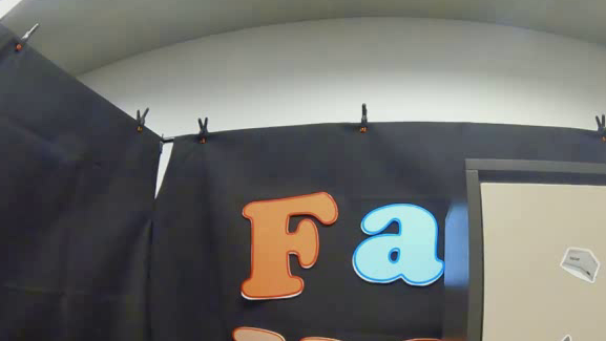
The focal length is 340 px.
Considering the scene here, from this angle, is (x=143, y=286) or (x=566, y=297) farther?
(x=143, y=286)

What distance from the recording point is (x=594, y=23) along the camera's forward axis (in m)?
1.223

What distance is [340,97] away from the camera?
153.8 centimetres

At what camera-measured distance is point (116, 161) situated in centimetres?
90.0

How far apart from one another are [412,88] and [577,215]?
1.283 meters

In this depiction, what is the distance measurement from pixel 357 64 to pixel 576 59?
48.22 inches

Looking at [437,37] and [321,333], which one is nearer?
[321,333]

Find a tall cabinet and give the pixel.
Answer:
(592,314)

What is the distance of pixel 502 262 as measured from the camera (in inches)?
11.82

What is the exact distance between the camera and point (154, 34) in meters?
2.049

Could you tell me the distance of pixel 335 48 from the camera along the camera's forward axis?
1658 mm

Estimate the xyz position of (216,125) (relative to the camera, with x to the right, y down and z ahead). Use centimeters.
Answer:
(-30.1, -18.3, 113.7)

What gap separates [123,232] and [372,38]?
1.520m

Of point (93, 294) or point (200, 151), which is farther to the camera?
point (200, 151)

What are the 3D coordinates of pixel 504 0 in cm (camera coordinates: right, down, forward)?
(102.2, -114.3, 138.8)

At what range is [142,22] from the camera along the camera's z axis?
1935 mm

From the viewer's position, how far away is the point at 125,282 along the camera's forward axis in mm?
799

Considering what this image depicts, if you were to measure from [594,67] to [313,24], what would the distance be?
161.4 cm
